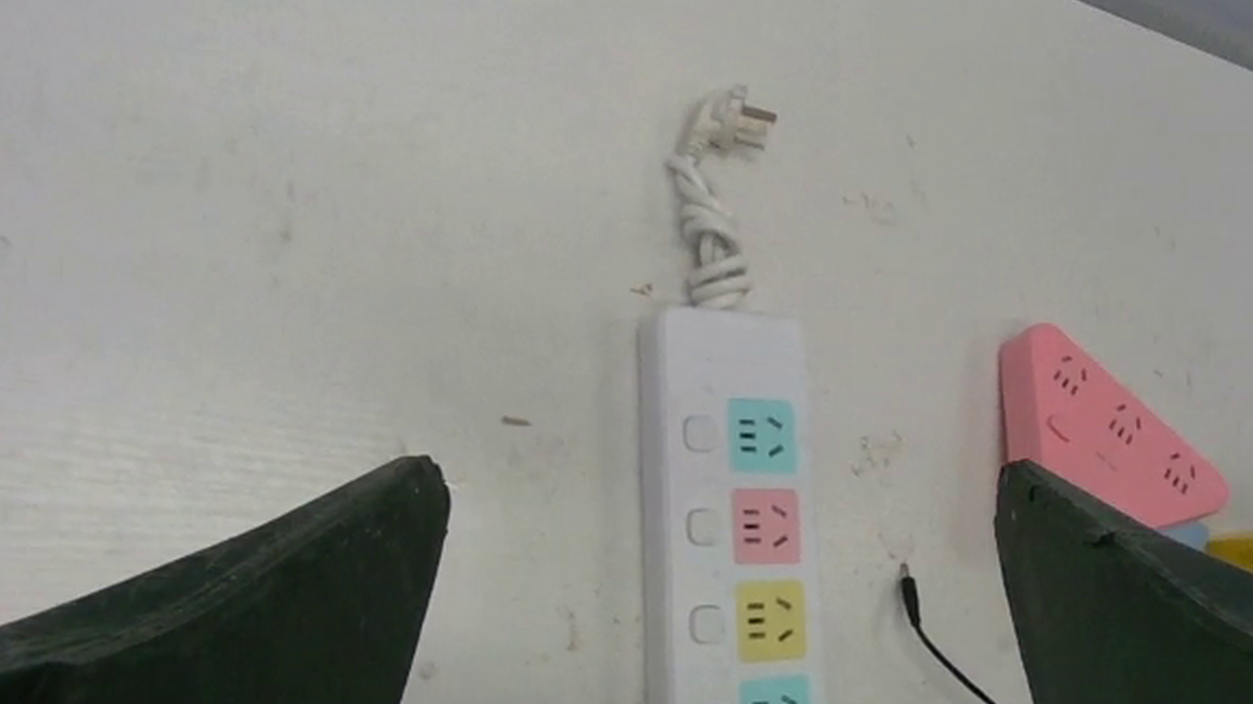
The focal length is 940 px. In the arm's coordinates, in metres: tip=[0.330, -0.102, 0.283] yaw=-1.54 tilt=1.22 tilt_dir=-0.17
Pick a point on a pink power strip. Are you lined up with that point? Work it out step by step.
Pink power strip: pixel (1086, 431)
Going straight down, the gripper lands at: (422, 572)
Offset right in the image ≈ 0.340 m
Offset up in the image ≈ 0.088 m
Image right, in the arm's axes = (cos(yaw), sin(yaw)) = (cos(-1.54), sin(-1.54)) = (0.031, -1.000)
Image up, in the arm's axes = (-sin(yaw), cos(yaw)) = (1.000, 0.031)
Move = offset right · image right + offset up · image up = 0.340 · (0.031, -1.000) + 0.088 · (1.000, 0.031) = (0.099, -0.337) m
New position = tip + move = (0.330, -0.102) + (0.099, -0.337) = (0.429, -0.439) m
Distance to move = √(0.099² + (-0.337)²) = 0.351 m
Lined up (within 0.02 m)? 0.351 ≥ 0.02, so no
